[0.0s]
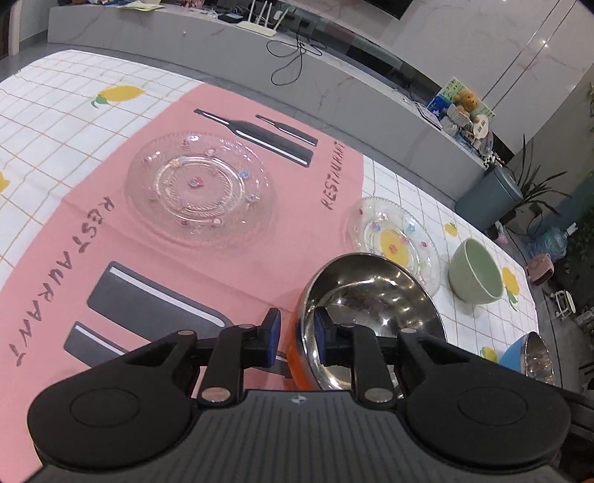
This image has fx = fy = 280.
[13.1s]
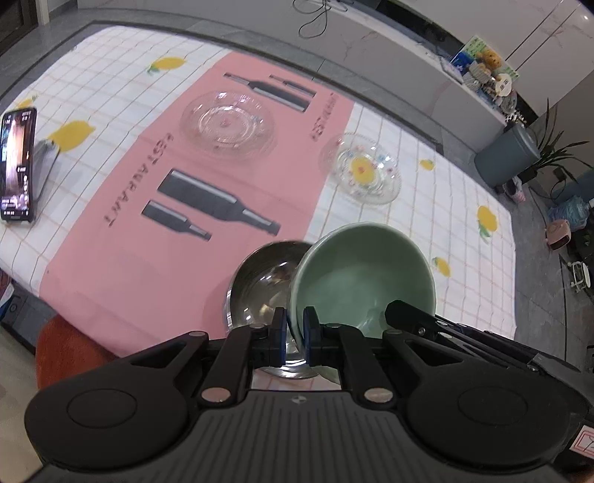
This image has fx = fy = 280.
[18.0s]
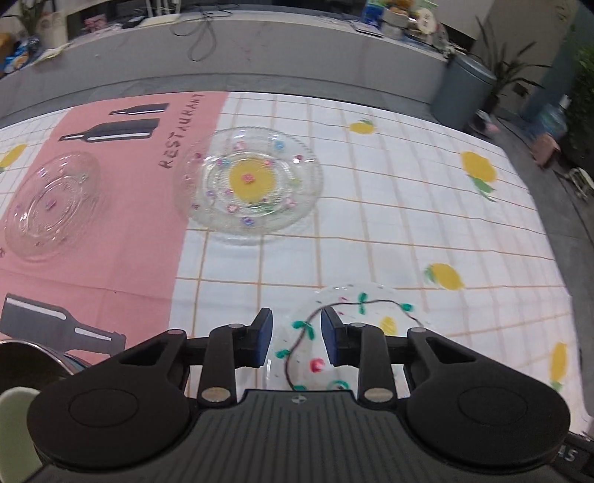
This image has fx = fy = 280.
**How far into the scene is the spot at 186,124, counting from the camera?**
12.1 in.

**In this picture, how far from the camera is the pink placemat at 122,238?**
8.7 in.

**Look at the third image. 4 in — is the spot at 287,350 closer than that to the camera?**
No.

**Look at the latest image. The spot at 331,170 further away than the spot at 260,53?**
No.

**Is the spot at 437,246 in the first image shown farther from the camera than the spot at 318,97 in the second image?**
No.

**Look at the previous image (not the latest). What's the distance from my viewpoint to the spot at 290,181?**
15.7 in.

